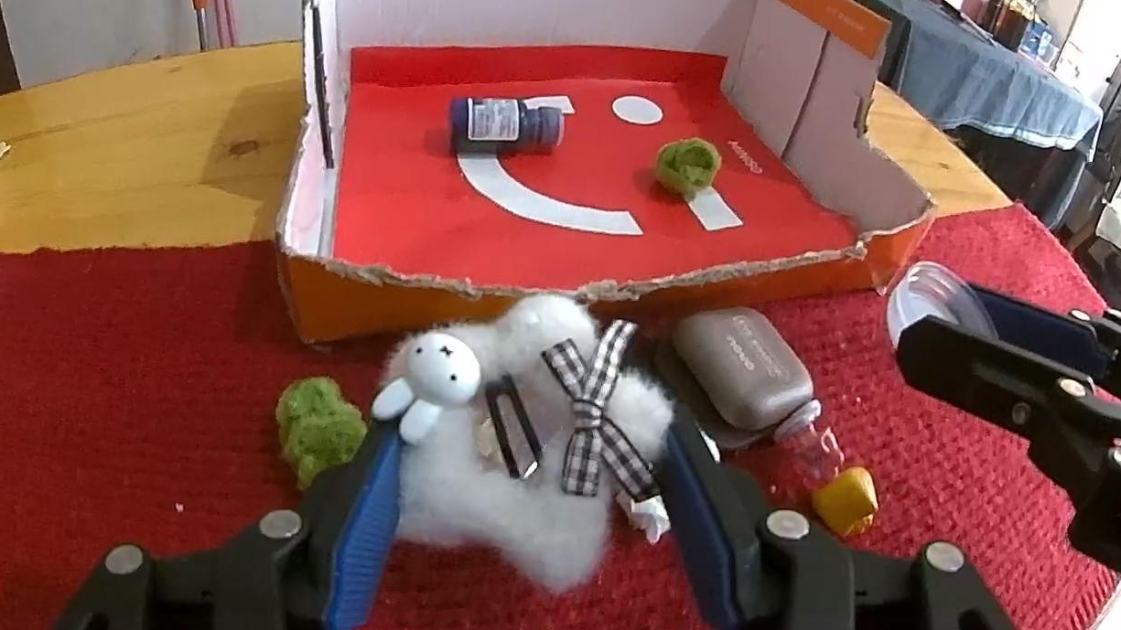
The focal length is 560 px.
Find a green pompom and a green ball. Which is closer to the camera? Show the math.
Green pompom: pixel (317, 433), depth ≈ 14.0 cm
Green ball: pixel (685, 165), depth ≈ 26.0 cm
Comparison: 14.0 < 26.0
Closer: green pompom
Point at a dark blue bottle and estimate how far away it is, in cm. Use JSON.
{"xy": [505, 124], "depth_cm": 27.1}
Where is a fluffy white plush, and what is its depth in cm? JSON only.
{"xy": [523, 465], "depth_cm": 10.3}
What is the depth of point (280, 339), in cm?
18.9
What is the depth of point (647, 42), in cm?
34.6
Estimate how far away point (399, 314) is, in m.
0.17
